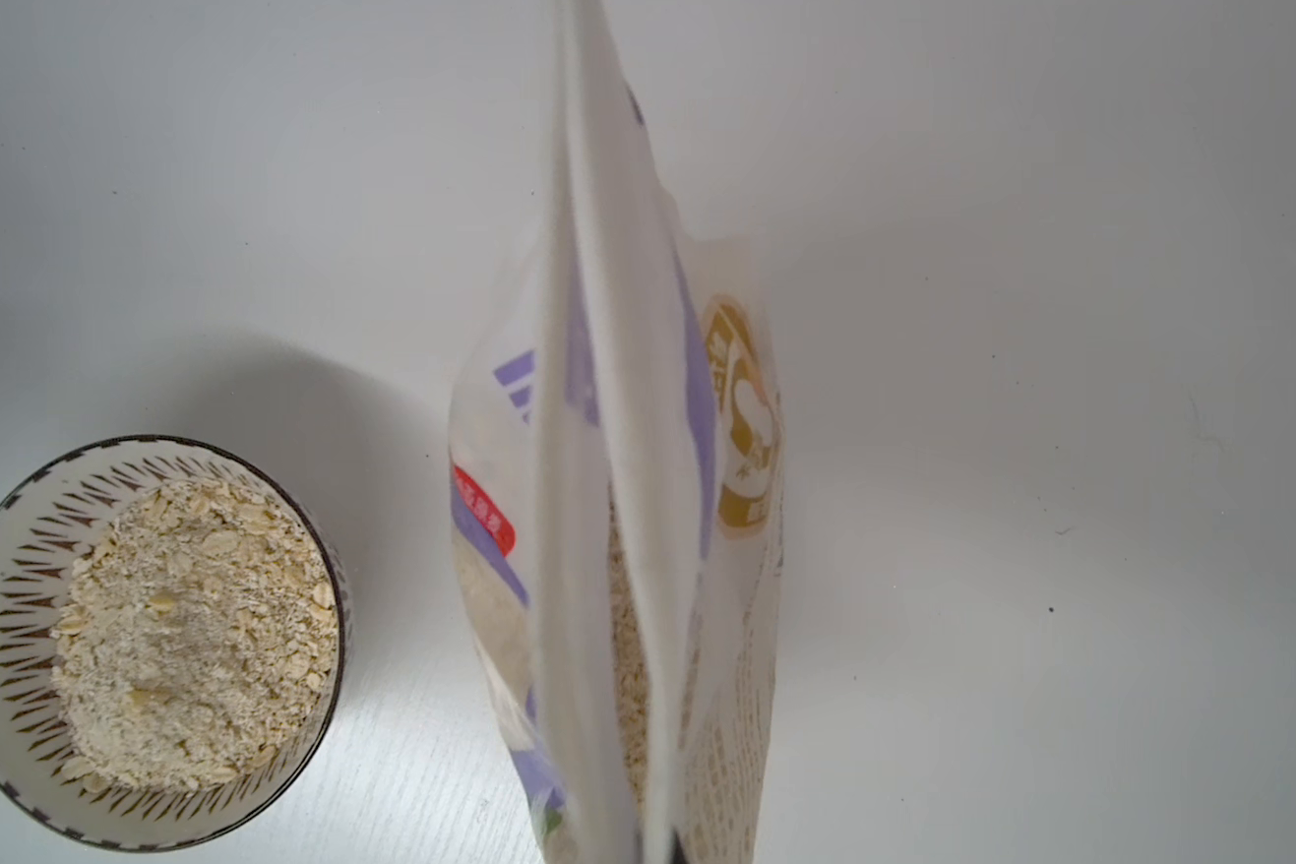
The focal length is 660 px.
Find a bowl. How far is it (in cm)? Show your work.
Pixel: (37, 531)
Opposite edges: (3, 500), (287, 785)
Apparent size = sqrt((287 - 3)**2 + (785 - 500)**2) = 402 px
Real size ~ 11.6 cm
Distance = focal length * real size / apparent size = 660 * 11.6 / 402 = 19.0 cm
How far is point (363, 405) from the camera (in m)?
0.25
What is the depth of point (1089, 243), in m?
0.27
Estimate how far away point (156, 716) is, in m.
0.20
